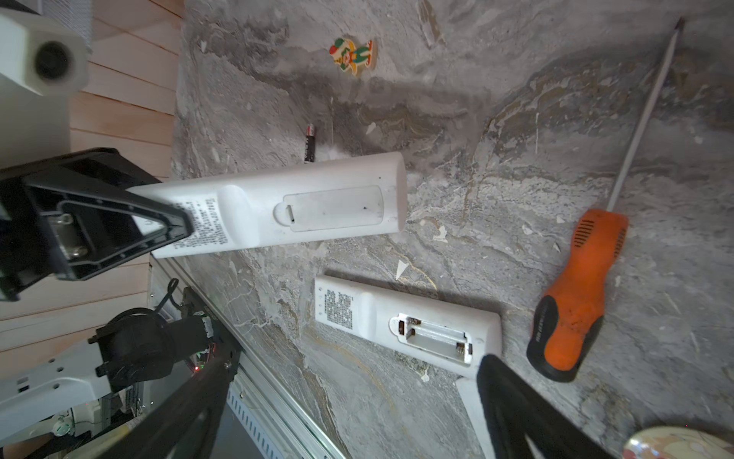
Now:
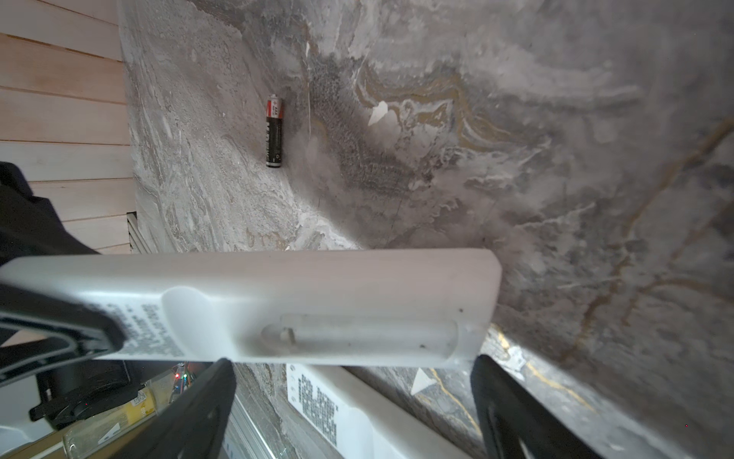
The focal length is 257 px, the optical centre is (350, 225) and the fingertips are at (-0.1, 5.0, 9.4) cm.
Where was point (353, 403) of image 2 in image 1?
[362, 291]
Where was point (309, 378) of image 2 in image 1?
[333, 289]
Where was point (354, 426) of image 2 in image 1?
[363, 305]
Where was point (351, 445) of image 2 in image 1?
[362, 318]
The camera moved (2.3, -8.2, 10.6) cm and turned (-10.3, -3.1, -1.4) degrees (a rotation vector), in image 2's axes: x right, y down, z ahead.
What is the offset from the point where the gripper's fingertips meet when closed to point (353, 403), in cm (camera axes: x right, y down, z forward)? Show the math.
In image 1: (362, 291)
Lens distortion: small
With the camera's turn undone = (362, 291) rotated by (10.3, 3.1, 1.4) degrees = (374, 244)
Disparity in y = 244 - 403 = -159 px
Pixels from centre = 244 - 225 = 19 px
Depth = (focal length * move down - pixels from centre * move ahead) / disparity = (257 * (-8.2) - 19 * 10.6) / (-159) = (-2107.4 - 201.4) / (-159) = -2308.8 / (-159) = 14.5 cm
Right of the camera ≈ 0.2 cm
Down from the camera ≈ 9.4 cm
From the fingertips = (right, down, depth) - fingertips = (0.2, 9.4, 14.5) - (-0.1, 5.0, 9.4) = (0.3, 4.4, 5.1) cm
If I closed now, would that point be between the fingertips? no
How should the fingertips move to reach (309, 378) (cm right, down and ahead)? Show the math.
In image 1: (333, 289)
Lens distortion: small
With the camera's turn undone = (333, 289) rotated by (10.3, 3.1, 1.4) degrees = (346, 241)
Disparity in y = 241 - 378 = -137 px
Pixels from centre = 241 - 225 = 16 px
Depth = (focal length * move down - pixels from centre * move ahead) / disparity = (257 * (-8.2) - 16 * 10.6) / (-137) = (-2107.4 - 169.6) / (-137) = -2277 / (-137) = 16.6 cm
Right of the camera ≈ -2.6 cm
Down from the camera ≈ 9.2 cm
From the fingertips = (right, down, depth) - fingertips = (-2.6, 9.2, 16.6) - (-0.1, 5.0, 9.4) = (-2.5, 4.2, 7.2) cm
If I closed now, would that point be between the fingertips? no
